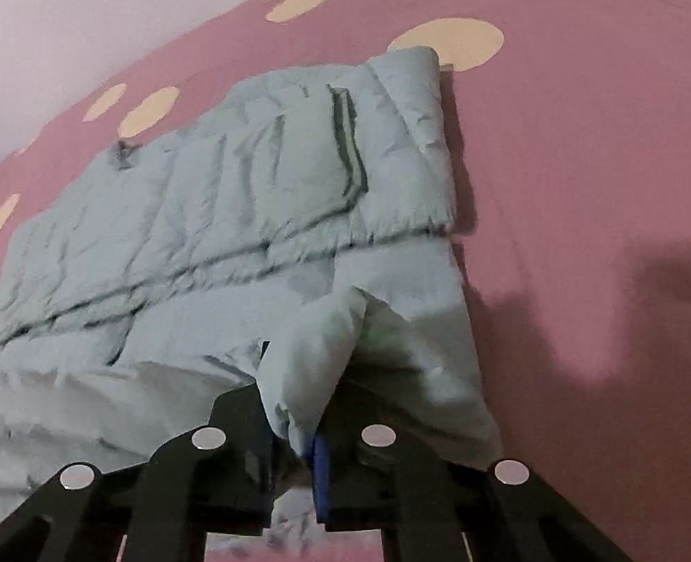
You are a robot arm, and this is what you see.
**Question:** How far does point column 189, row 243 sit from point column 88, row 91 in mm? Reply in plain English.
**Answer:** The estimated distance from point column 189, row 243 to point column 88, row 91 is 815mm.

**Question:** Report the depth value at point column 259, row 4. I need it in mm. Reply in plain English.
**Answer:** Relative to the camera, point column 259, row 4 sits at a depth of 592mm.

**Question:** Can you tell how far point column 314, row 78 is from the camera in mm? Reply in plain English.
**Answer:** Point column 314, row 78 is at a depth of 350mm.

